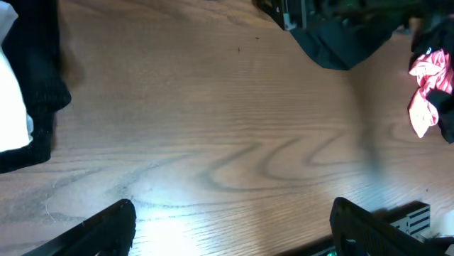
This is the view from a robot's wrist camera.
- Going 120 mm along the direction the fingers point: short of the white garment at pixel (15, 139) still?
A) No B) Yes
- A) No
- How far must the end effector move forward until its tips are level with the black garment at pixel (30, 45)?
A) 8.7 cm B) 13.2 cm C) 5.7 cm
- B) 13.2 cm
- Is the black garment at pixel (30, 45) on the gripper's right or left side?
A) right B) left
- B) left
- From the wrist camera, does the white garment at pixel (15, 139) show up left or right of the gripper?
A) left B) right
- A) left
